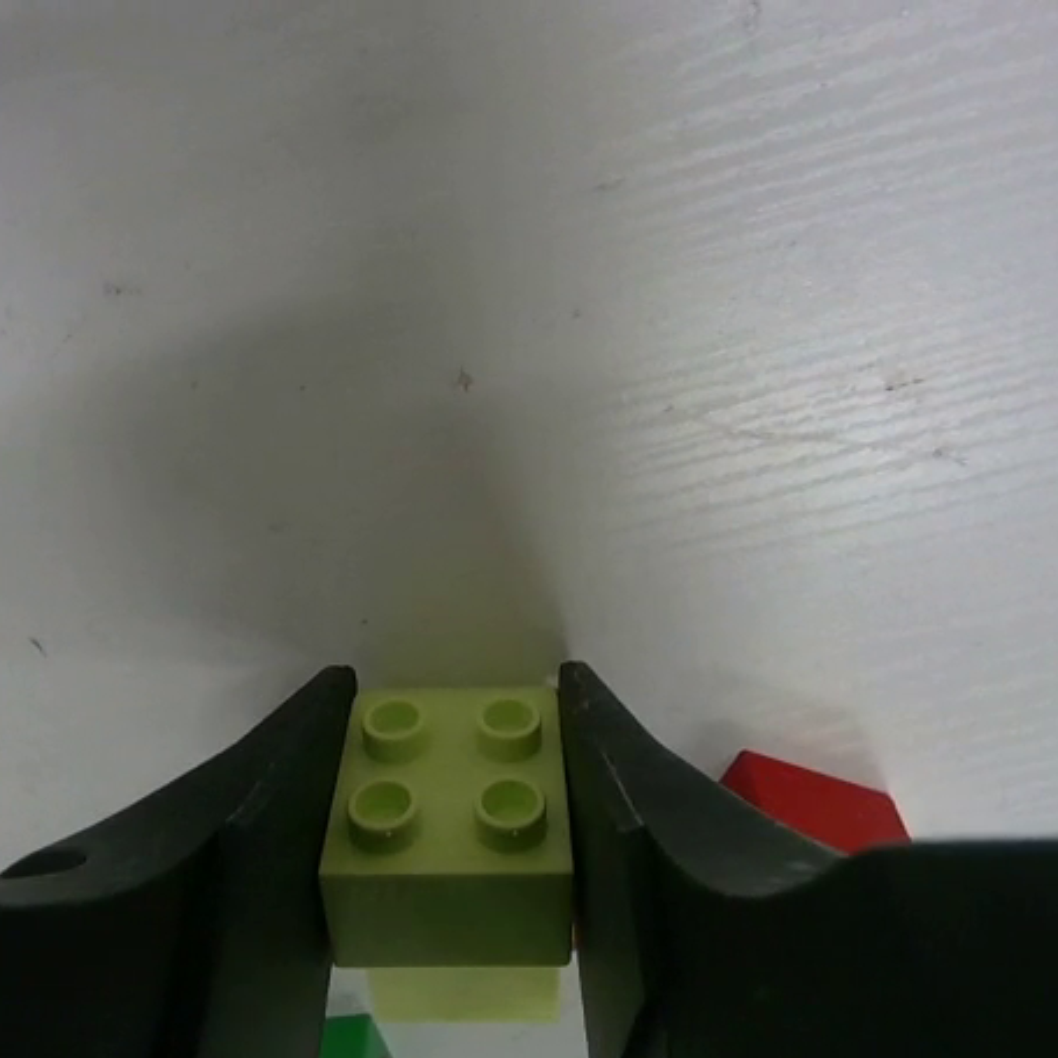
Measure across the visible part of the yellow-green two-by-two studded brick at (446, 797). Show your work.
Physical span ≈ 4.0 cm
Edge pixels: (446, 689), (446, 966)
Apparent span = 966 − 689 = 277 px
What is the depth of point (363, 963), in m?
0.118
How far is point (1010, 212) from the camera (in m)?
0.115
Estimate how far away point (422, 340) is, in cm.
12.5
